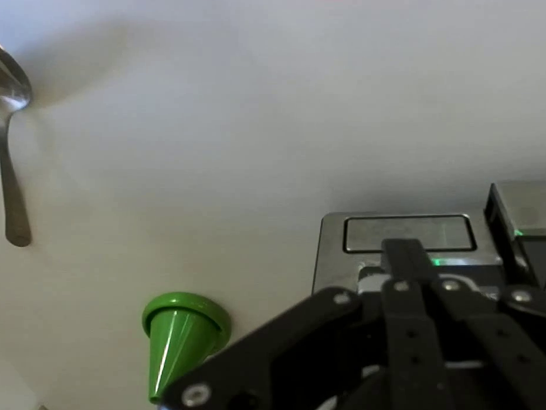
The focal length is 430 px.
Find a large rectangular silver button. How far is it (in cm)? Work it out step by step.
Position in the image: (443, 231)
Opposite edges: (344, 236), (469, 232)
Size in the image = √((469 - 344)² + (236 - 232)²) = 125 px
Physical size ≈ 6.2 cm
Depth = focal length · physical size / size in the image = 430 · 6.2 / 125 = 21.3 cm
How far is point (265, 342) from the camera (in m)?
0.10
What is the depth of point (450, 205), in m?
0.26
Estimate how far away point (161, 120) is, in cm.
24.5
